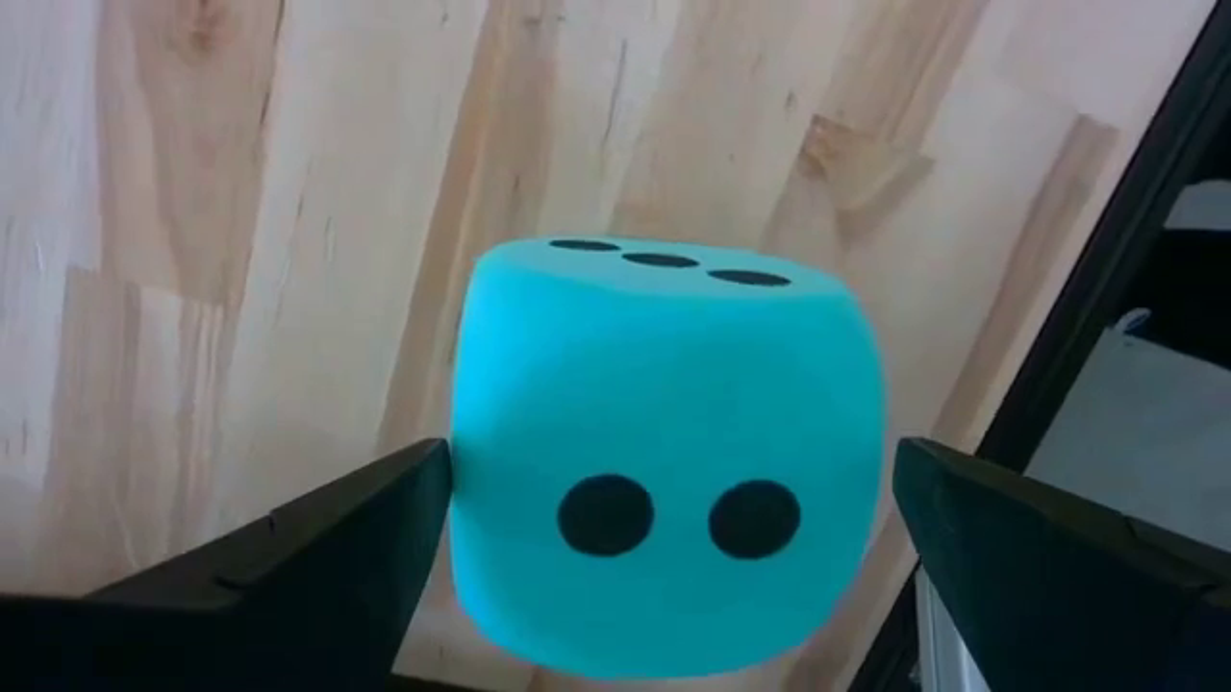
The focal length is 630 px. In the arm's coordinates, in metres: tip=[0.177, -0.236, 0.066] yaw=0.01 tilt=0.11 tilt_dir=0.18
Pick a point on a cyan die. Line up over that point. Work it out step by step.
Cyan die: at (668, 391)
Going straight down, the gripper lands at: (678, 459)
Gap right in the image ≈ -0.003 m
Gap up in the image ≈ 0.014 m
Image right, in the arm's axes = (cos(yaw), sin(yaw)) = (cos(0.01), sin(0.01)) = (1.000, 0.010)
Image up, in the arm's axes = (-sin(yaw), cos(yaw)) = (-0.010, 1.000)
Move = gap right × image right + gap up × image up = -0.003 × (1.000, 0.010) + 0.014 × (-0.010, 1.000) = (-0.003, 0.014) m
New position = tip + move = (0.177, -0.236) + (-0.003, 0.014) = (0.174, -0.222) m
Distance to move = √((-0.003)² + 0.014²) = 0.014 m
Lined up before the move (within 0.02 m)? 0.014 < 0.02, so yes
